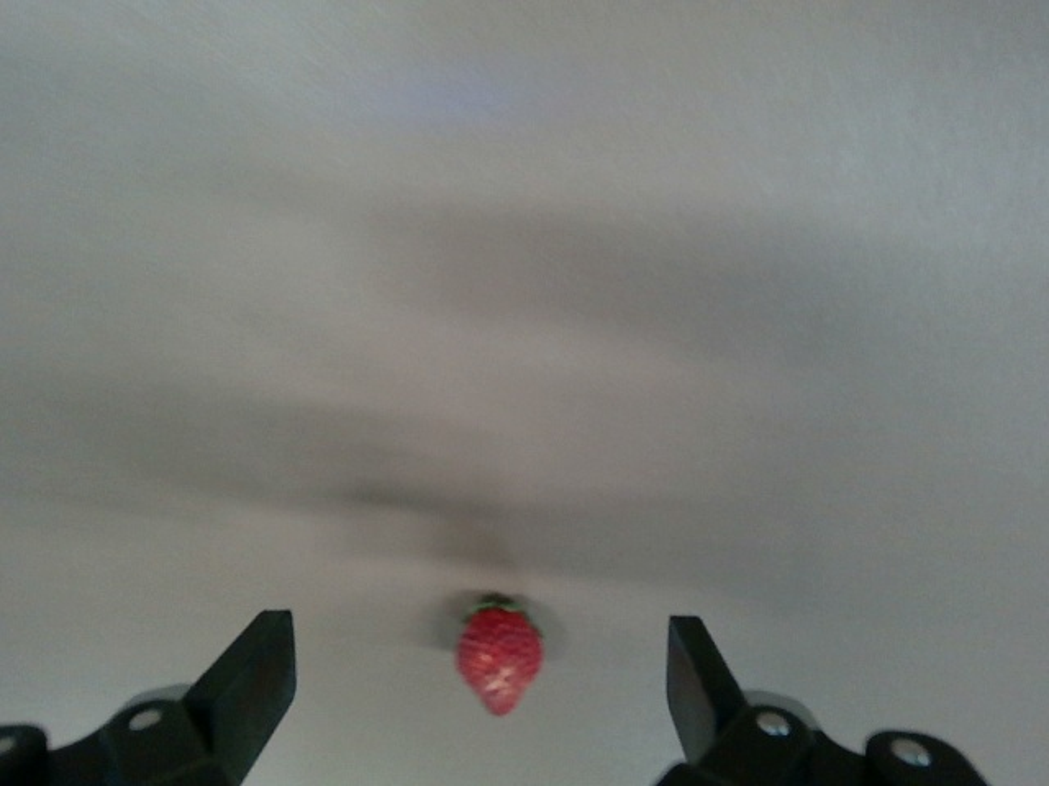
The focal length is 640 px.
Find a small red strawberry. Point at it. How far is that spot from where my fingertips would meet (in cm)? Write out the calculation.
Where the fingertips would meet: pixel (486, 626), depth ≈ 16.4 cm
Small red strawberry: pixel (500, 642), depth ≈ 22.1 cm
Ahead = object depth − fingertip depth = 22.1 − 16.4 = 5.7 cm
Right of the fingertips ≈ 0.1 cm
Down from the fingertips ≈ 2.7 cm
Total distance = √(ahead² + right² + down²) = √(5.7² + 0.1² + 2.7²) = 6.3 cm
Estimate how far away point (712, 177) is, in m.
0.182
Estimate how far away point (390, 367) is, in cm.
19.8
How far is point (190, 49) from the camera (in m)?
0.162
